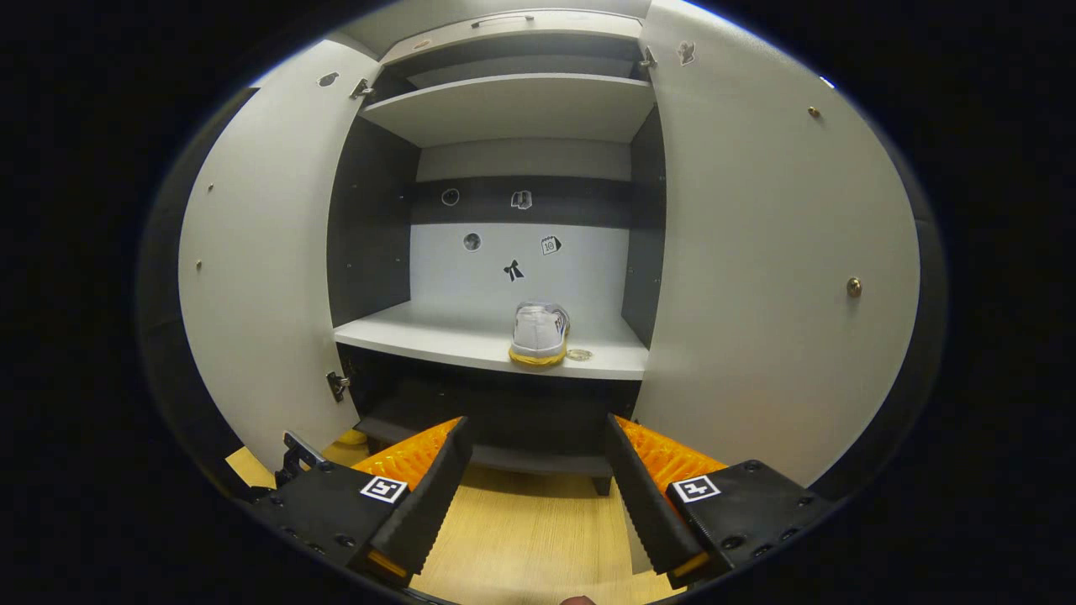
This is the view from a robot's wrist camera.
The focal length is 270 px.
**Question:** Hey, how wide's the shoe at (540, 337)?
1: 0.061 m
2: 0.086 m
**Answer:** 1: 0.061 m

